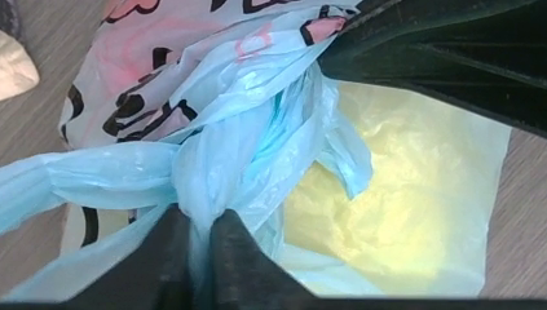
[request] Judging from the image, how far is pixel 110,309 from pixel 435,9?
Options: 10.3 centimetres | 4.7 centimetres | 7.0 centimetres
[reply] 10.3 centimetres
[request] Report the depth value at pixel 163,274.
Options: 9.2 centimetres | 3.9 centimetres | 6.0 centimetres | 14.2 centimetres
[reply] 9.2 centimetres
[request] Estimate depth: pixel 8,25.
Options: 32.7 centimetres | 47.1 centimetres
[reply] 32.7 centimetres
[request] How much distance separates the camera from pixel 93,291?
Options: 8.5 centimetres | 3.3 centimetres | 13.6 centimetres | 5.3 centimetres
[reply] 8.5 centimetres
[request] Tell me whether pixel 242,246 is closer to the camera than pixel 110,309.
Options: No | Yes
[reply] No
[request] Is pixel 142,58 or pixel 435,9 the nearer one?
Options: pixel 142,58 | pixel 435,9
[reply] pixel 435,9
